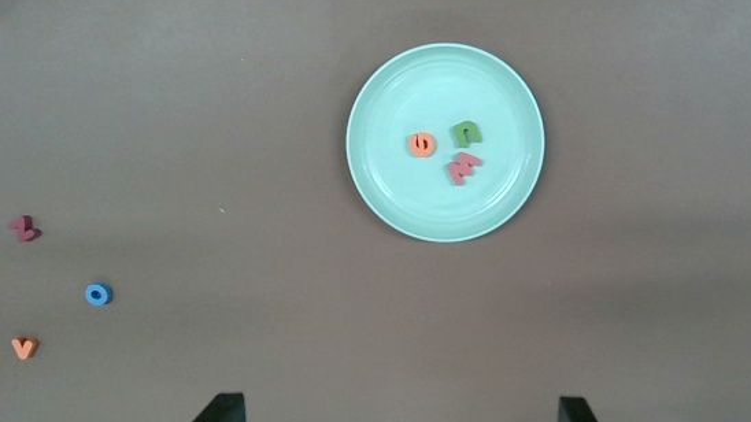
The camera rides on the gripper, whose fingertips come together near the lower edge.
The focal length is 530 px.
Projected onto the approach axis, the distance from the fingertips to the blue plate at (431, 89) comes to 396 millimetres.
To point straight at the blue plate, the robot's hand shifts in its camera picture up.
The left-right offset of the blue plate with respect to the end effector is 3 millimetres right.
